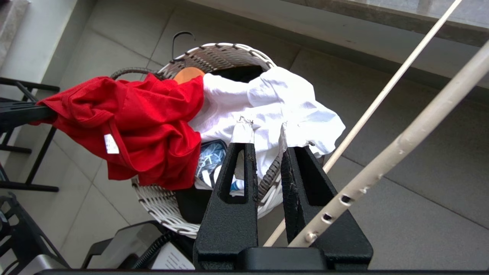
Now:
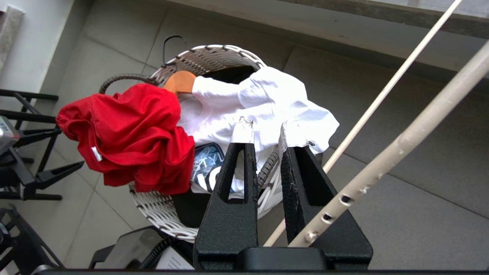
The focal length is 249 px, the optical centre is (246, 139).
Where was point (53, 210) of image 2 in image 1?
[49, 201]
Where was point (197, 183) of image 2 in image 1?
[202, 180]
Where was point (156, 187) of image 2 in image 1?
[159, 181]
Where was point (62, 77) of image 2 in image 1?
[64, 68]
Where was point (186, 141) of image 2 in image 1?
[193, 136]
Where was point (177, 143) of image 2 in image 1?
[185, 137]
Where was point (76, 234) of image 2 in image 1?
[72, 226]
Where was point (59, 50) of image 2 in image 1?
[63, 41]
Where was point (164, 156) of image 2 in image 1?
[169, 150]
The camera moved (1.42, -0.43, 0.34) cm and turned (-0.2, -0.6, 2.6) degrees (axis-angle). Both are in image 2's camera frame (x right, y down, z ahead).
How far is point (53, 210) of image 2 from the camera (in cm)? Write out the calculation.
Same point in image 1: (49, 201)
Lens distortion: small
With the camera's turn undone = (49, 201) rotated by (0.2, 0.6, -2.6) degrees = (56, 208)
Disparity in x = 56 - 53 = 3 px, too small to triangulate
Estimated depth ≈ 124.7 cm
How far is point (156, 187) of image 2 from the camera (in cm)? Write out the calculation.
Same point in image 1: (159, 181)
Lens distortion: small
With the camera's turn undone = (159, 181) rotated by (0.2, 0.6, -2.6) degrees = (164, 184)
Disparity in x = 164 - 156 = 8 px, too small to triangulate
Estimated depth ≈ 42.8 cm
